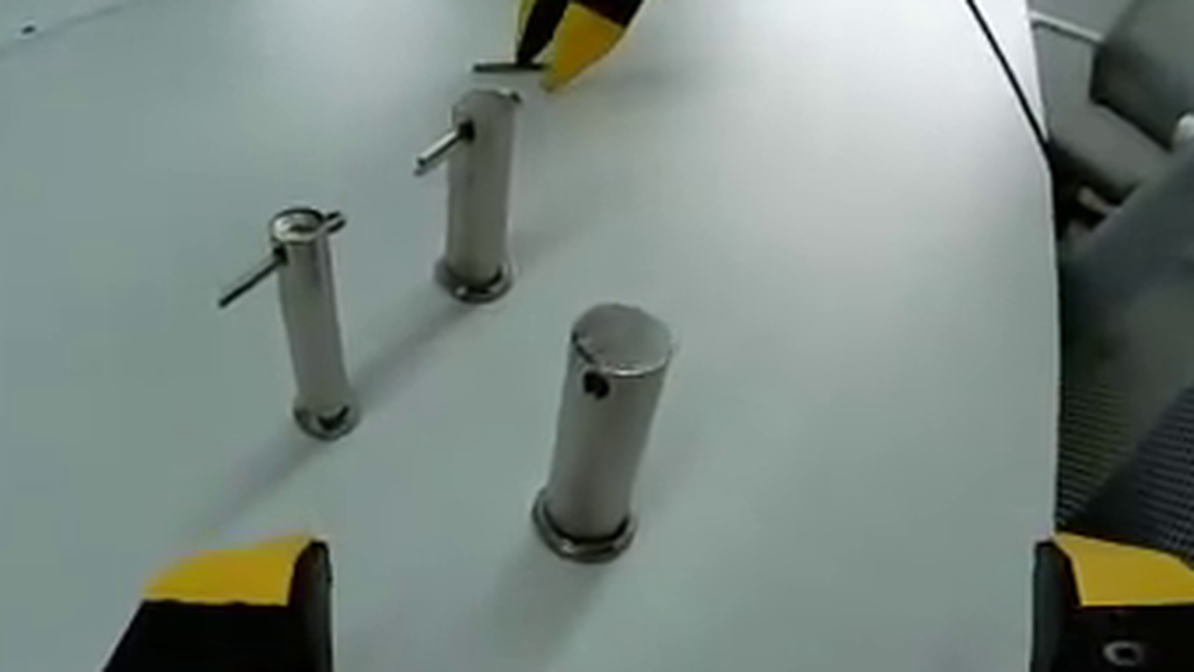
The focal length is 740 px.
1. To grasp the bare pin @ (604, 428), what opening width is needed? I need it in millimetres.
19 mm
2. What distance is the bare pin @ (604, 428) from the camera at? I need it in millimetres.
142 mm
